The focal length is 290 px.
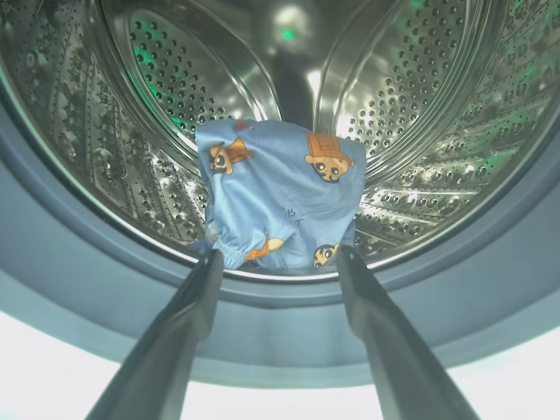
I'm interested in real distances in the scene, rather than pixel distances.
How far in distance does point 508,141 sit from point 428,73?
0.518 ft

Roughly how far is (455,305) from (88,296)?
0.21 meters

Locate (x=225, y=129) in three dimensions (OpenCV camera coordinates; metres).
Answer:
(-0.038, -0.056, 0.199)

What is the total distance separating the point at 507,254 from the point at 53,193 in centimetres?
27.6

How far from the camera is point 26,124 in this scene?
165 mm

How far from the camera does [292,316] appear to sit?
21.9 centimetres

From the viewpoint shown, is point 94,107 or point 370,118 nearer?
point 94,107

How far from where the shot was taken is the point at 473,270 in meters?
0.18

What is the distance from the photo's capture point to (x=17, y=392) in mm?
182

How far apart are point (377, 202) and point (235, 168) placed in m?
0.31

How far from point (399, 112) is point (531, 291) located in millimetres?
363

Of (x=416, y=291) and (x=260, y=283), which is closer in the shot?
(x=416, y=291)

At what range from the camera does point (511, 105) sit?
315 millimetres

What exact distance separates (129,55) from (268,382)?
0.46 metres

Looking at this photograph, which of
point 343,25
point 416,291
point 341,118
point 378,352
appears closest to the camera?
point 378,352

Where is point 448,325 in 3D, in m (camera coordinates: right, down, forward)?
(0.099, 0.068, 0.167)

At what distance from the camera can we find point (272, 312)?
8.74 inches

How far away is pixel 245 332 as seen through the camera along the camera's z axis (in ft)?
0.66

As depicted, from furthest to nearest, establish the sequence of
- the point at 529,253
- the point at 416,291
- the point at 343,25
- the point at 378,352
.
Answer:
1. the point at 343,25
2. the point at 416,291
3. the point at 529,253
4. the point at 378,352

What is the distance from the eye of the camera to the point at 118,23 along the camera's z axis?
38.6cm

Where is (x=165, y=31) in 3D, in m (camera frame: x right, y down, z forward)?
(-0.160, -0.248, 0.390)

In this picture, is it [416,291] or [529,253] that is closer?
[529,253]

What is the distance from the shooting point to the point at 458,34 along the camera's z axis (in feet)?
1.21
